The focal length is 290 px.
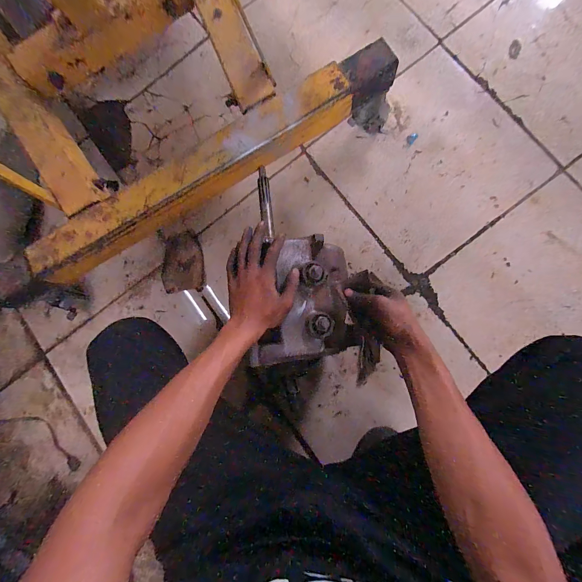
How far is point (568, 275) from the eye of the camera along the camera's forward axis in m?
0.591

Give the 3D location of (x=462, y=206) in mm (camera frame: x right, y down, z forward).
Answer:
(376, -185, 640)

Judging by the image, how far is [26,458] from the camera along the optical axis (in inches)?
27.20

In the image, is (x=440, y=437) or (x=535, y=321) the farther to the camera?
(x=535, y=321)

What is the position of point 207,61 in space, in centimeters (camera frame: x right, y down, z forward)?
(-20.3, -55.9, 71.0)

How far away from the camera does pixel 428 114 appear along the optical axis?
2.197 feet

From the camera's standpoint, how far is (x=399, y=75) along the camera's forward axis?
68.5cm

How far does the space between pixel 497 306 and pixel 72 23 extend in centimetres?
106.6

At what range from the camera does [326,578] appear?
0.276 meters

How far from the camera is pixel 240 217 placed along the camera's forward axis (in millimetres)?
714

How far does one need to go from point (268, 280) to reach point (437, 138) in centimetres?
54.5

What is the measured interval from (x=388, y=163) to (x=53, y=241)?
2.374ft

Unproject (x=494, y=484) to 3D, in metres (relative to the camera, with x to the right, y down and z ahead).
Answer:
(0.206, 0.195, 0.295)

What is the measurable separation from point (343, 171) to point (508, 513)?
65.0 centimetres

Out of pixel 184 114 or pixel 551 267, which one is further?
pixel 184 114

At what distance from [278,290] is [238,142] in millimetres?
304

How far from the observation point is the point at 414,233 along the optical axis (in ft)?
2.129

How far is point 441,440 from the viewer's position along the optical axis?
33.9 cm

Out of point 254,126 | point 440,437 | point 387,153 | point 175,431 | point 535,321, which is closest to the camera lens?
point 175,431

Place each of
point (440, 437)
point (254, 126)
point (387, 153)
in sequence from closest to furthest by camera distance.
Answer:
point (440, 437), point (254, 126), point (387, 153)

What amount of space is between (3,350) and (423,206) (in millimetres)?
1051

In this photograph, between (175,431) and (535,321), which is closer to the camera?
(175,431)

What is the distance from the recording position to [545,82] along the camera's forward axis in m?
0.650
